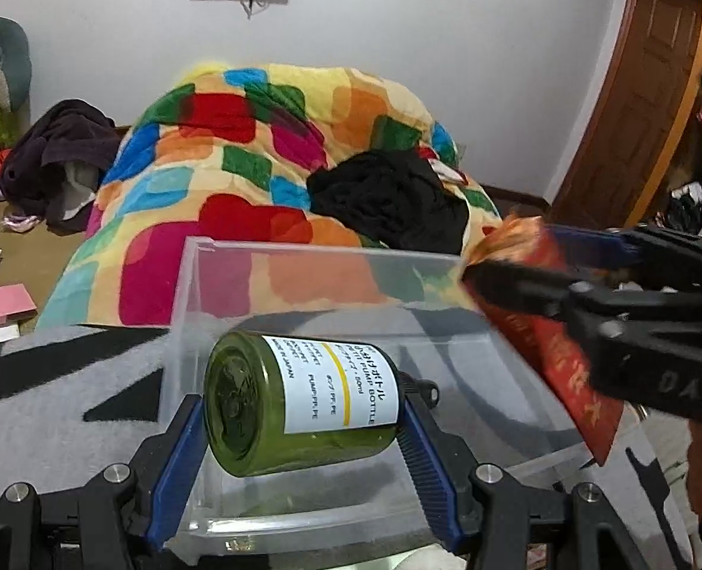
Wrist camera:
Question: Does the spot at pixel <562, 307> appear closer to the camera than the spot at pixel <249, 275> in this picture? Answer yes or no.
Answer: Yes

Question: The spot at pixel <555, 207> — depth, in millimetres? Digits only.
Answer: 2220

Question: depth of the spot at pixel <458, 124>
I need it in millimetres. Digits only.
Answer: 1826

